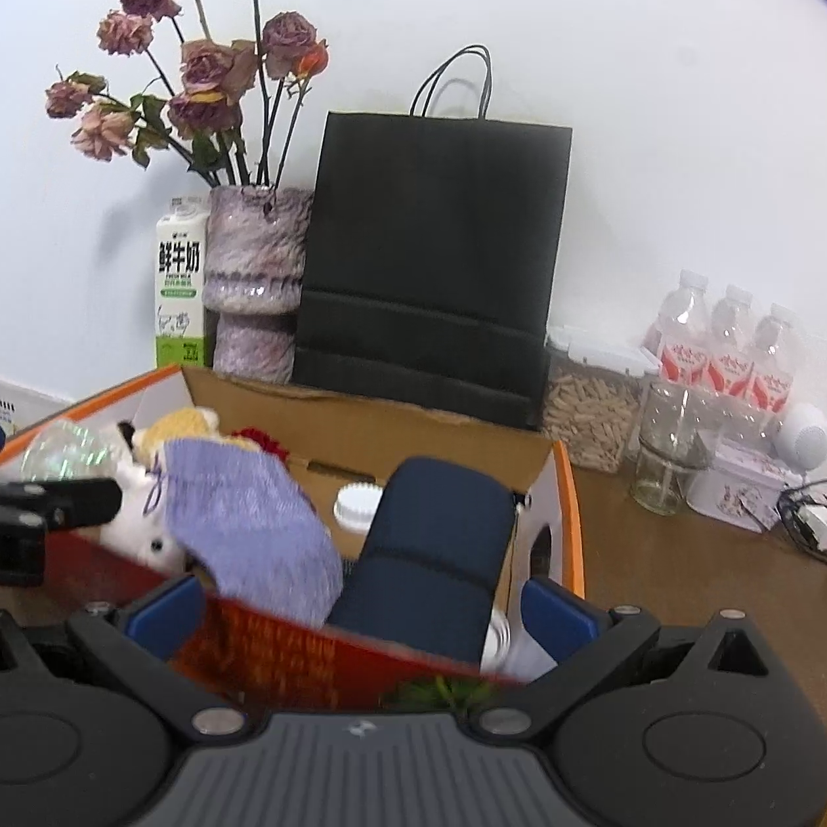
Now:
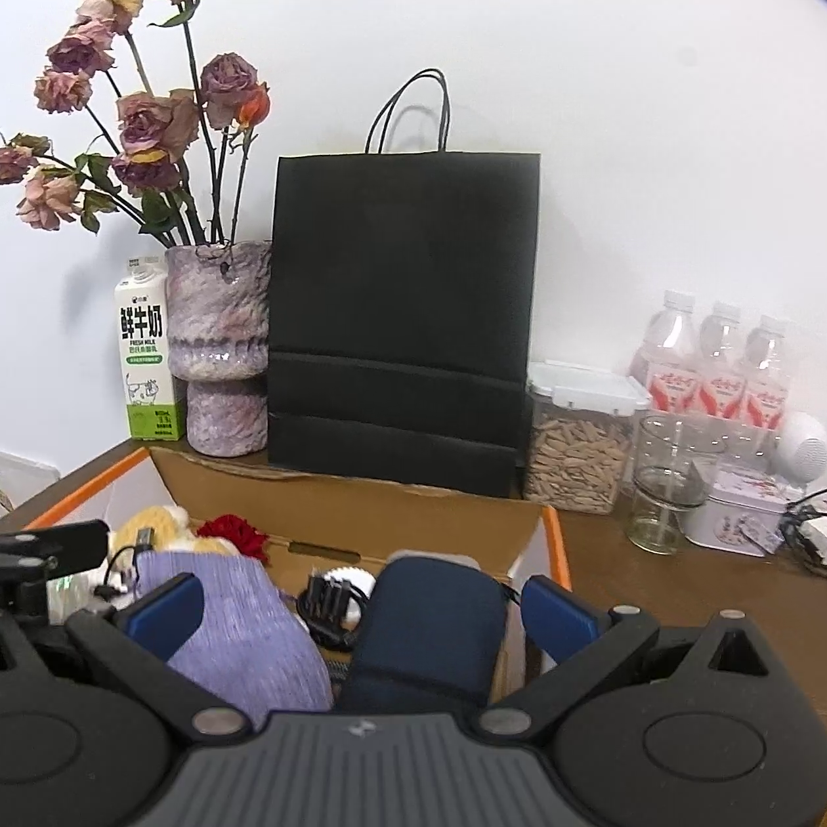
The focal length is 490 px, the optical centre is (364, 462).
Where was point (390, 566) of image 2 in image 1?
[406, 463]
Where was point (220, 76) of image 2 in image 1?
[281, 31]
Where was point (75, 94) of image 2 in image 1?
[137, 38]
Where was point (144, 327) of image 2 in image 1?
[181, 262]
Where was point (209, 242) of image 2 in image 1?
[255, 184]
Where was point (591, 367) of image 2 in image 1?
[606, 337]
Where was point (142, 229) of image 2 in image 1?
[190, 167]
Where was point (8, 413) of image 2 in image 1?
[32, 347]
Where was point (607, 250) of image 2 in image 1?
[629, 228]
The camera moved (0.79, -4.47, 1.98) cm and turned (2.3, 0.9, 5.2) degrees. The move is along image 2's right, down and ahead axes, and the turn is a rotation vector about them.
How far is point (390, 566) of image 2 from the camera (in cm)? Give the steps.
Same point in image 1: (406, 463)
Lens distortion: small
With the camera's turn undone = (406, 463) rotated by (-2.3, -0.9, -5.2) degrees = (399, 479)
Parallax in y = 479 − 566 = -87 px
Pixels from centre = 479 − 462 = 17 px
Depth = (focal length × move down − pixels from centre × move ahead) / parallax = (490 × (-4.47) − 17 × 1.98) / (-87) = (-2190.3 − 33.66) / (-87) = -2223.96 / (-87) = 25.6 cm
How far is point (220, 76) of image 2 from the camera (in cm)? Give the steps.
Same point in image 1: (281, 31)
Lens distortion: too large to triangulate
Estimated depth ≈ 31.2 cm
